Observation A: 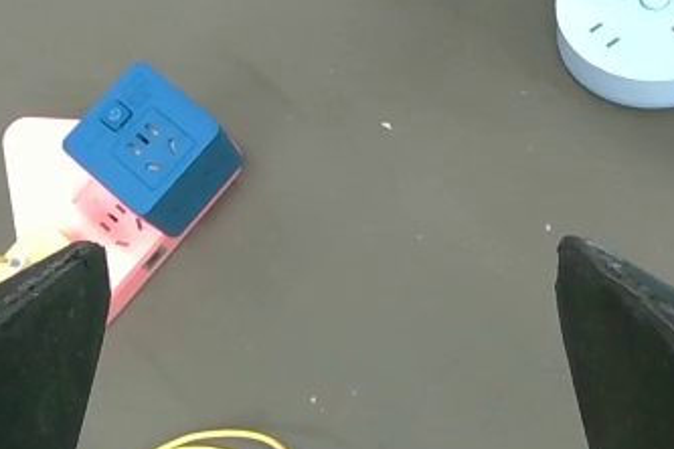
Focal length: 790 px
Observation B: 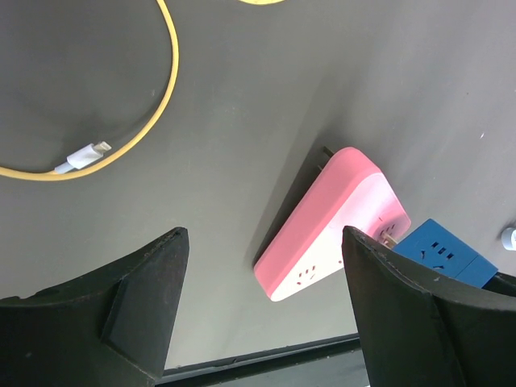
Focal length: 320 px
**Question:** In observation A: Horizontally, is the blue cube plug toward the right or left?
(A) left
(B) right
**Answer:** A

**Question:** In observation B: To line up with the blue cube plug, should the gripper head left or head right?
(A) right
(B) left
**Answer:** A

